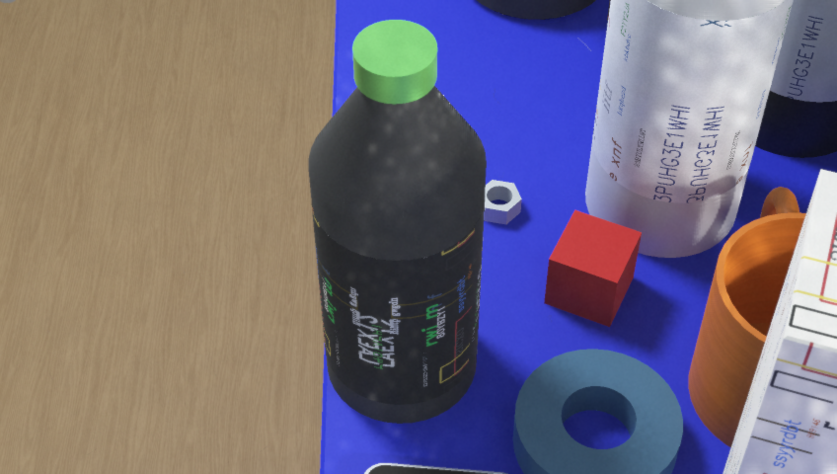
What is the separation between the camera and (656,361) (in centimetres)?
62.6

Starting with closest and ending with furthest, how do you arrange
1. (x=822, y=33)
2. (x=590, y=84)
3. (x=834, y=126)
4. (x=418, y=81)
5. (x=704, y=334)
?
(x=418, y=81), (x=704, y=334), (x=822, y=33), (x=834, y=126), (x=590, y=84)

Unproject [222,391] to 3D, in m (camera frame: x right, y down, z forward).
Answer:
(-0.211, 0.167, 1.476)

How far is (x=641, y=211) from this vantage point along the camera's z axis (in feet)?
2.12

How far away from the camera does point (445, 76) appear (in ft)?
2.46

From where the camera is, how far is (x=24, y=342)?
1.52m

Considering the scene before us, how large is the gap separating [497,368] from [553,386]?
0.04 meters

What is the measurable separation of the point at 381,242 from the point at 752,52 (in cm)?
18.2

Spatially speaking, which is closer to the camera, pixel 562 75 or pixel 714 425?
pixel 714 425

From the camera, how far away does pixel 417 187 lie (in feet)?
1.64

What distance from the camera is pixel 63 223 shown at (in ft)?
5.35

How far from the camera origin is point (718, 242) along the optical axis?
0.67 meters

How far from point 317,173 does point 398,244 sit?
0.04m

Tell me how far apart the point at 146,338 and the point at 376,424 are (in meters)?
0.96

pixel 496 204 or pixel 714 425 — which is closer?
pixel 714 425

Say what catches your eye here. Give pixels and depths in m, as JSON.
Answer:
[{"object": "bottle", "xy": [399, 232], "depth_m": 0.506}]

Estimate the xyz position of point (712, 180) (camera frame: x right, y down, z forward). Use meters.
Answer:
(0.134, -0.026, 0.626)

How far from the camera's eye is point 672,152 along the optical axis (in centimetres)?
61.1
